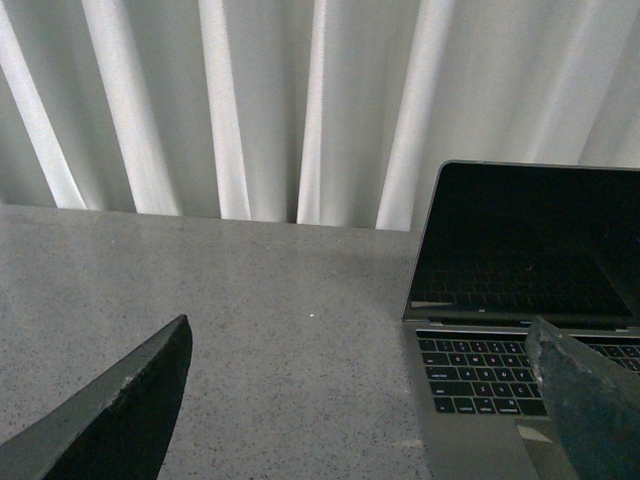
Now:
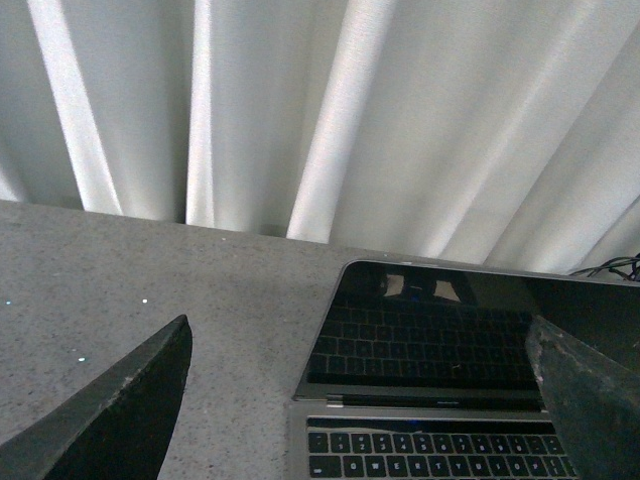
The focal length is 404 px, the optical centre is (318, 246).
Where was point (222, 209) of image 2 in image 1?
[326, 205]
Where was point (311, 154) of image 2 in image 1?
[393, 154]
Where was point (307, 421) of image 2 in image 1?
[416, 332]
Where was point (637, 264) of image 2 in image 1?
out of view
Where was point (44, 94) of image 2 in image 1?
[204, 133]
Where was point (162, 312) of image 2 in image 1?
[293, 274]
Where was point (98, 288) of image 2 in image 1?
[245, 262]
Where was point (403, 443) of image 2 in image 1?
[496, 347]
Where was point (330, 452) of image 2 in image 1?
[437, 350]
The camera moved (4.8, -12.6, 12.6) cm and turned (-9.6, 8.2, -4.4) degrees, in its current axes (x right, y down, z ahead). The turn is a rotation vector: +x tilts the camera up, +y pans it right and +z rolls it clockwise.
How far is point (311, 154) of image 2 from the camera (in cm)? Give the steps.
In image 1: (393, 154)
Lens distortion: small
With the camera's turn undone = (393, 154) rotated by (9.6, -8.2, 4.4) degrees = (346, 86)
Shift in y = 86 - 154 = -68 px
Pixels from centre = 86 - 246 = -160 px
Depth = (focal length * move down - pixels from centre * move ahead) / shift = (404 * (-12.6) - (-160) * 12.6) / (-68) = (-5090.4 - (-2016)) / (-68) = -3074.4 / (-68) = 45.2 cm
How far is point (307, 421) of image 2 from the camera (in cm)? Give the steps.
In image 1: (416, 332)
Lens distortion: small
With the camera's turn undone = (416, 332) rotated by (9.6, -8.2, 4.4) degrees = (351, 267)
Shift in y = 267 - 421 = -154 px
Pixels from centre = 267 - 246 = 21 px
Depth = (focal length * move down - pixels from centre * move ahead) / shift = (404 * (-12.6) - 21 * 12.6) / (-154) = (-5090.4 - 264.6) / (-154) = -5355 / (-154) = 34.8 cm
